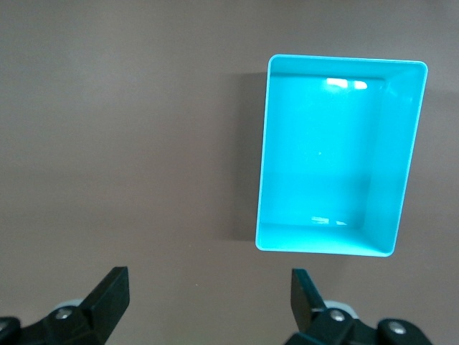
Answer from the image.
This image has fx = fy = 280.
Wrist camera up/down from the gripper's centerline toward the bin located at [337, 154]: up
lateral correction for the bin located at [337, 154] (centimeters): right 22
